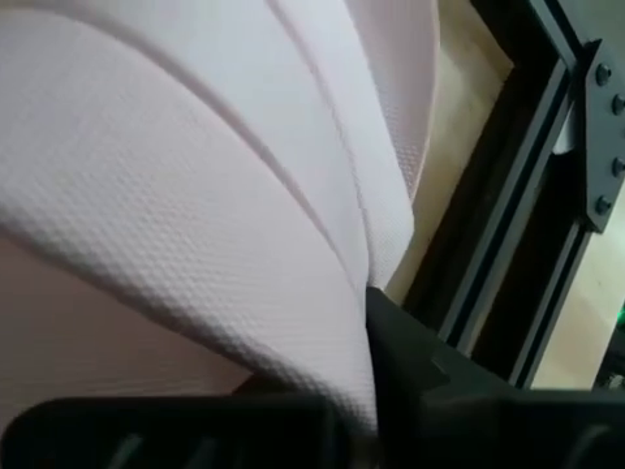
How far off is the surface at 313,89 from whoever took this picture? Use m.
Maybe 0.098 meters.

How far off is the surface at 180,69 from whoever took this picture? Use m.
Maybe 0.075 meters.

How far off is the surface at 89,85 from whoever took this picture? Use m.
Maybe 0.067 meters.

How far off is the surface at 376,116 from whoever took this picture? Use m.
Maybe 0.118 meters.

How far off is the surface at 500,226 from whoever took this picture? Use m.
Maybe 0.164 meters.

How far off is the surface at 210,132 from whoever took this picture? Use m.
Maybe 0.075 meters.

